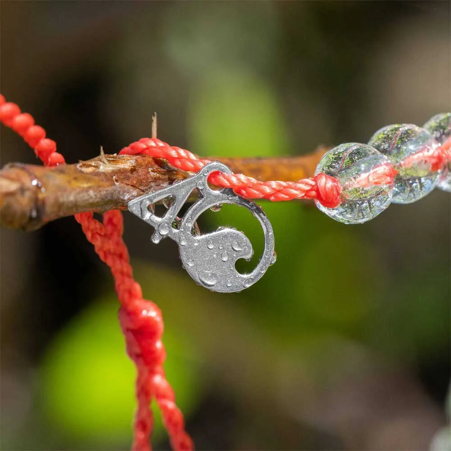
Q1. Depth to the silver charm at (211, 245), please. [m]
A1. 0.071 meters

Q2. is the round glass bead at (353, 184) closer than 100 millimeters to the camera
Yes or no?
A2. yes

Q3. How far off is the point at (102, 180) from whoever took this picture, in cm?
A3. 6.8 centimeters

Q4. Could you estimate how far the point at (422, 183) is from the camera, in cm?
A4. 8.3 centimeters

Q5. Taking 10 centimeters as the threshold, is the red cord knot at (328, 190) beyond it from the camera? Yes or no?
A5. no

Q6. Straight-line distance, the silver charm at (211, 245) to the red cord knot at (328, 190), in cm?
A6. 1.3 centimeters

